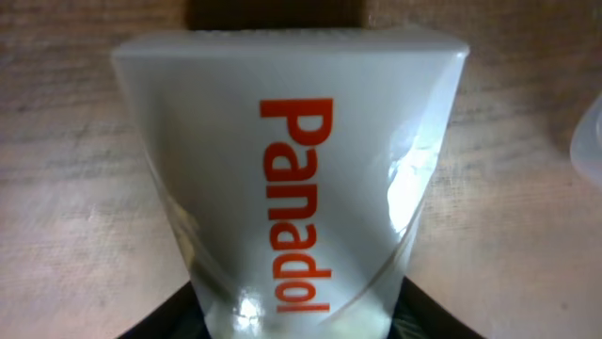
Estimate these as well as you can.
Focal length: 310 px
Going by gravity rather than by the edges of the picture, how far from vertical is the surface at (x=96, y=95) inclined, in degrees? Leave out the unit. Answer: 90
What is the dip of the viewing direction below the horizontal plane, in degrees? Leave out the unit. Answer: 56
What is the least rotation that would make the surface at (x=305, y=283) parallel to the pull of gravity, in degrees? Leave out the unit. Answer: 77
